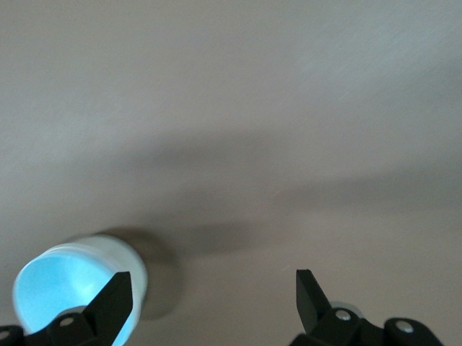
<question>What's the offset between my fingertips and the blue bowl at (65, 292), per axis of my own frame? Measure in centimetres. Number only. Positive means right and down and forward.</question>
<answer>[-16, +7, +11]</answer>
